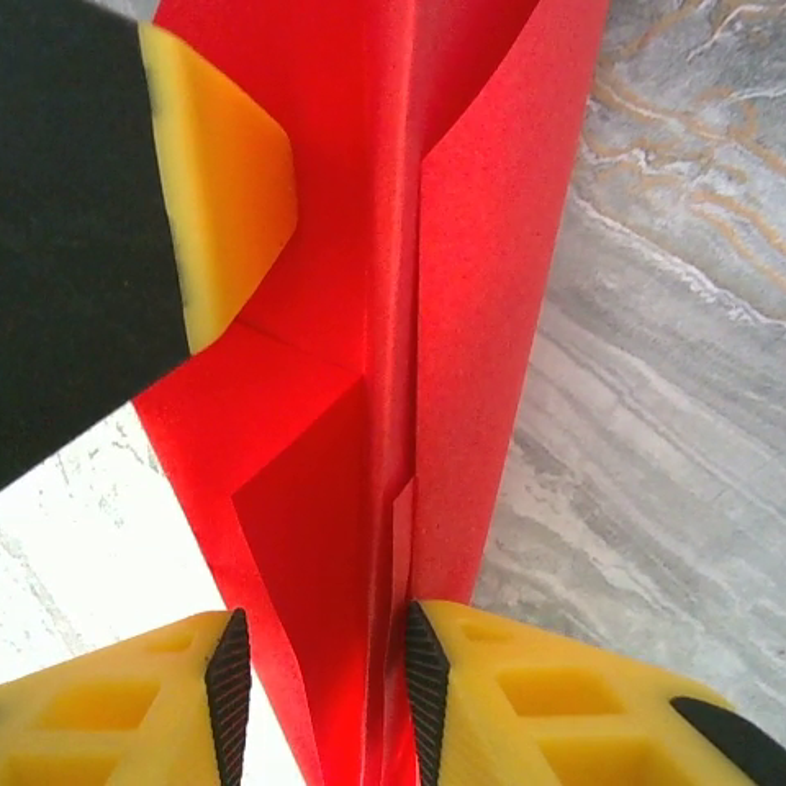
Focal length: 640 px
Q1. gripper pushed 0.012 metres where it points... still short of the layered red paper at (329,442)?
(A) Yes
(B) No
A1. A

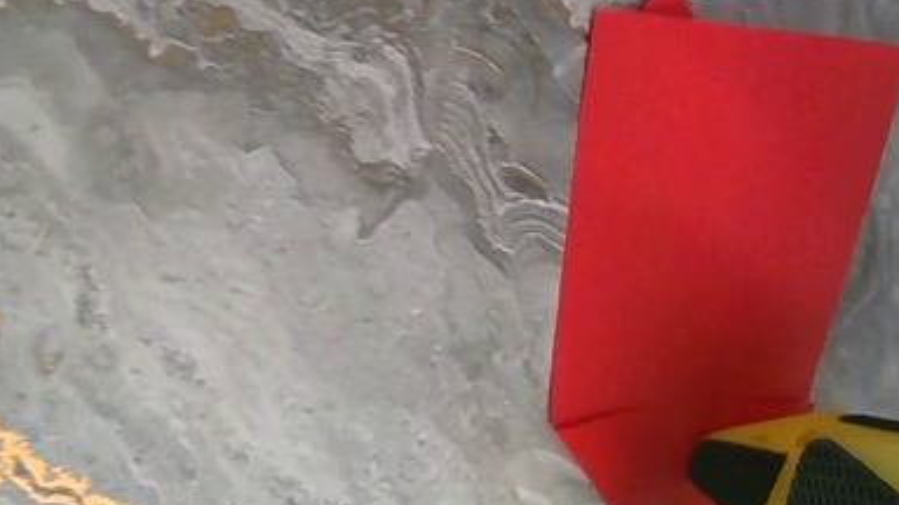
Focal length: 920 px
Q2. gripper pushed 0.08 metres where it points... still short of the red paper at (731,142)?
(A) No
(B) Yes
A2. B

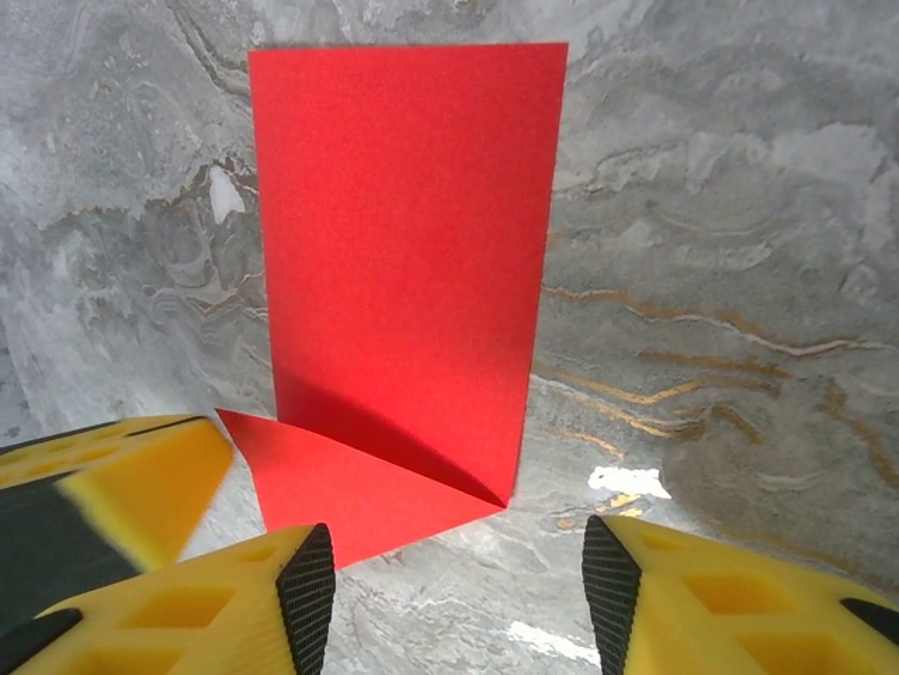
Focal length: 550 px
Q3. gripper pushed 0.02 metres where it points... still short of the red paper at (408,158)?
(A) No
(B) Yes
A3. B

